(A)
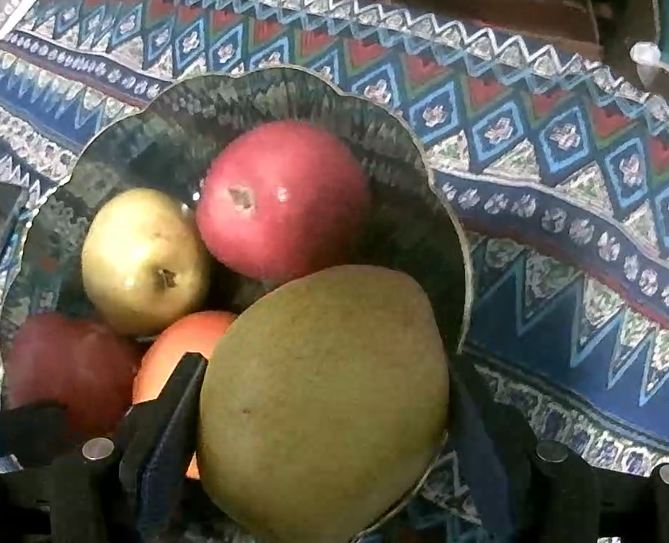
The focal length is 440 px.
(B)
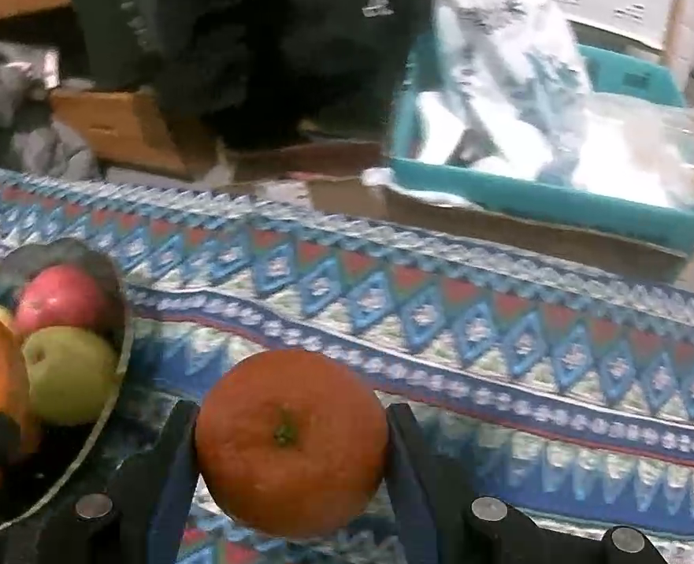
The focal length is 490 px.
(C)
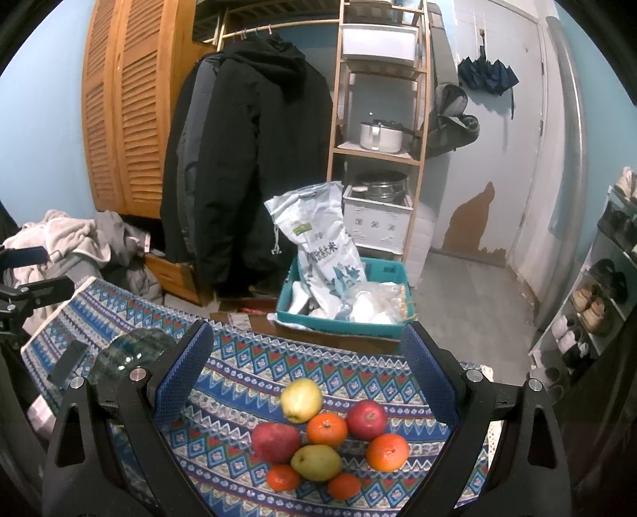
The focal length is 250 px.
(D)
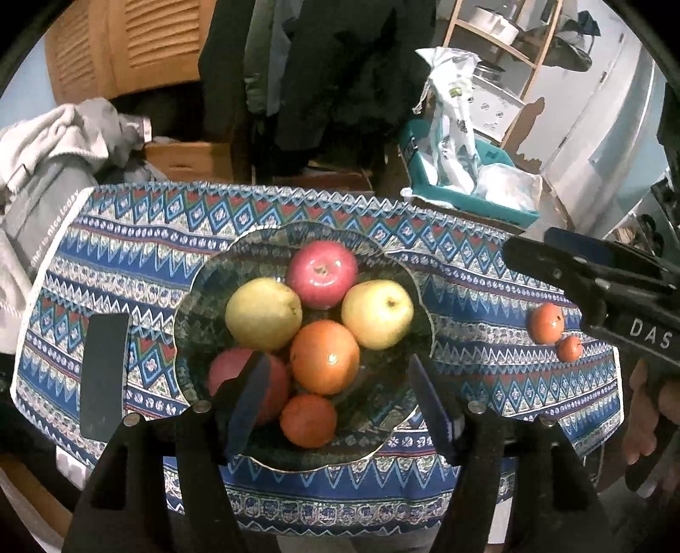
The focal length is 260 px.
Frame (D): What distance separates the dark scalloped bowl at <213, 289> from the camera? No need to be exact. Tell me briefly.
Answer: It's roughly 10 in from the lens.
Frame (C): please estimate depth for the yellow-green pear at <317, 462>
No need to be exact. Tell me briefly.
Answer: Depth: 10 in.
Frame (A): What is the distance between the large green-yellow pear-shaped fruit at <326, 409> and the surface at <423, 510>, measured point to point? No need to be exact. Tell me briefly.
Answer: 4 in or so.
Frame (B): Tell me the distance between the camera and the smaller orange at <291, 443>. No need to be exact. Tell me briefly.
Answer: The depth is 4 in.
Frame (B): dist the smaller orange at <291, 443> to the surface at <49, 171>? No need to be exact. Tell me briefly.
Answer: roughly 39 in
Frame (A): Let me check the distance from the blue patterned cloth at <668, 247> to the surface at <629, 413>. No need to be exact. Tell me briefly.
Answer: approx 3 in
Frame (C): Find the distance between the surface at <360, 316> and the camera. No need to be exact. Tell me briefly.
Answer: Around 24 in.
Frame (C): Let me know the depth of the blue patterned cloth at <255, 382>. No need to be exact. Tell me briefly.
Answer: About 16 in from the camera.
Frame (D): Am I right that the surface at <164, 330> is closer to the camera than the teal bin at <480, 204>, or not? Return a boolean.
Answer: True
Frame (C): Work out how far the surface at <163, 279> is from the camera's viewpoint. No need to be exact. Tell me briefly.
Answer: 41 in or so.
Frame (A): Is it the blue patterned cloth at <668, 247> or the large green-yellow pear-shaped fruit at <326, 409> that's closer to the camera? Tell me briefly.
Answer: Closer: the large green-yellow pear-shaped fruit
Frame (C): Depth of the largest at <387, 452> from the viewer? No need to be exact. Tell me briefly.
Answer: Close to 10 in.
